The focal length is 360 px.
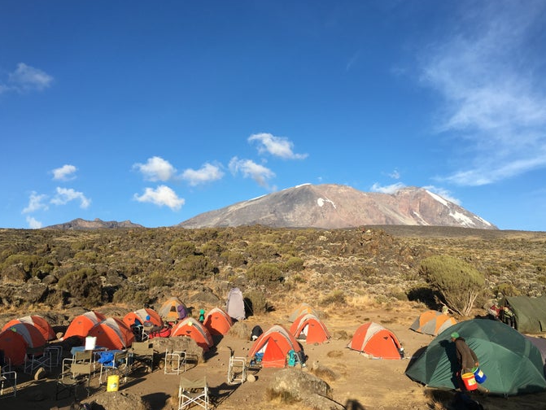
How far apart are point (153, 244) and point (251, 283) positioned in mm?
19202

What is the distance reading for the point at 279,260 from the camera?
126ft

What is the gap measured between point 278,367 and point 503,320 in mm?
13188

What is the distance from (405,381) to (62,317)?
61.0 ft

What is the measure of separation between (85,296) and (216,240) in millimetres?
23246

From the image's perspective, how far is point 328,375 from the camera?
1274 centimetres

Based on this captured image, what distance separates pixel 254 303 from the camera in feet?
85.0

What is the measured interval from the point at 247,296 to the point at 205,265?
33.1 feet

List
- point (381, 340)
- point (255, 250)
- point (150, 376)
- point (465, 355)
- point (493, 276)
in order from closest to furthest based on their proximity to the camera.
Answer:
point (465, 355) → point (150, 376) → point (381, 340) → point (493, 276) → point (255, 250)

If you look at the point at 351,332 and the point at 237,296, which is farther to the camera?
the point at 237,296

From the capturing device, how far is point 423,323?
19695 mm

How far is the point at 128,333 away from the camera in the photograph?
16.7 meters

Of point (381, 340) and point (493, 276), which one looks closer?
point (381, 340)

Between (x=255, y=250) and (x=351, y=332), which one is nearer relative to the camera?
(x=351, y=332)

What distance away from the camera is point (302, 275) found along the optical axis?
113ft

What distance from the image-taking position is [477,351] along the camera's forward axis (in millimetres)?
10583

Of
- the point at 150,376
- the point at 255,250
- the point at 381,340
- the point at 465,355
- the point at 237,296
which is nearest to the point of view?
the point at 465,355

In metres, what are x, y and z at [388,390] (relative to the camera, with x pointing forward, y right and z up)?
(11.36, 3.62, -5.84)

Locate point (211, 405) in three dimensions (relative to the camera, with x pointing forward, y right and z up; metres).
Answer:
(10.35, -1.76, -5.72)

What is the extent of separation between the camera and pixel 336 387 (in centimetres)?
1190

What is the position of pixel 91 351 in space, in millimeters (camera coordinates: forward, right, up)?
(12640, -6303, -5087)

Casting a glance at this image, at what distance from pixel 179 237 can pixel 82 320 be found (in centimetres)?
3217

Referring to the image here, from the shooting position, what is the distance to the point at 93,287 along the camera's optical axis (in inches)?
1053
